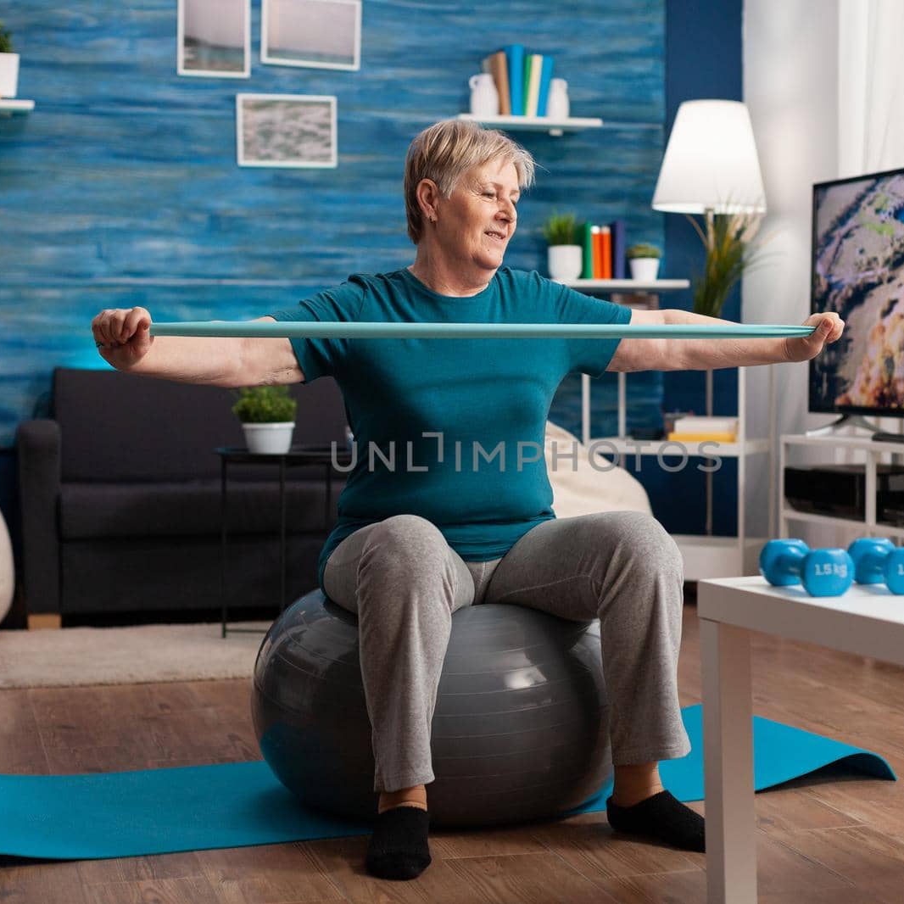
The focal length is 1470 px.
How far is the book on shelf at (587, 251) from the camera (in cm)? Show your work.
Opposite edges: (585, 222), (587, 279)
Actual size ≈ 20.2 cm
Size in pixels = sqrt((587 - 585)^2 + (279 - 222)^2) = 57 px
Depth = focal length * actual size / size in pixels = 1470 * 20.2 / 57 = 520.9 cm
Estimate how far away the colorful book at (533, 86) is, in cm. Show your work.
Opposite edges: (535, 53), (529, 117)
Actual size ≈ 22.9 cm
Size in pixels = sqrt((535 - 529)^2 + (117 - 53)^2) = 64 px
Depth = focal length * actual size / size in pixels = 1470 * 22.9 / 64 = 526.0 cm
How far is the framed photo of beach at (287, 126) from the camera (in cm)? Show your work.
Opposite edges: (236, 131), (337, 131)
Actual size ≈ 35.5 cm
Size in pixels = 337 - 236 = 101 px
Depth = focal length * actual size / size in pixels = 1470 * 35.5 / 101 = 516.7 cm
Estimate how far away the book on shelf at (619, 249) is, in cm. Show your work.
Opposite edges: (617, 220), (620, 279)
Actual size ≈ 21.0 cm
Size in pixels = sqrt((620 - 617)^2 + (279 - 220)^2) = 59 px
Depth = focal length * actual size / size in pixels = 1470 * 21.0 / 59 = 523.2 cm
